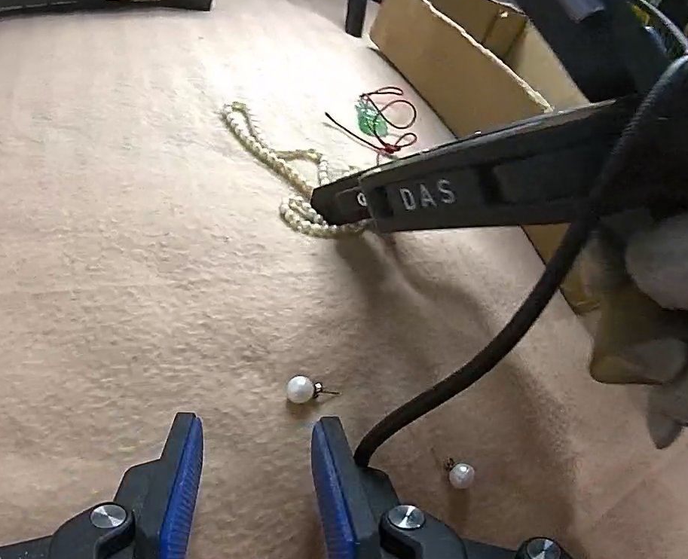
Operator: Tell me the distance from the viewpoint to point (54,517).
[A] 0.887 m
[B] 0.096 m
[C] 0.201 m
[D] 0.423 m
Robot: [B]
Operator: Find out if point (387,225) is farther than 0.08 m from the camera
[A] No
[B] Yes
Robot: [B]
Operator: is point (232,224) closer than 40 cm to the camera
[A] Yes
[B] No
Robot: [A]
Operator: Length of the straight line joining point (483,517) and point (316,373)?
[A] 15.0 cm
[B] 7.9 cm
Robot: [B]
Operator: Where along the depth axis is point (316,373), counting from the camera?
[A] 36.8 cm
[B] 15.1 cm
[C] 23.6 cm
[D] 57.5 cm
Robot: [B]
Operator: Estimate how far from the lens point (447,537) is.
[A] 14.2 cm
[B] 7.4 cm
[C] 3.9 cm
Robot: [B]
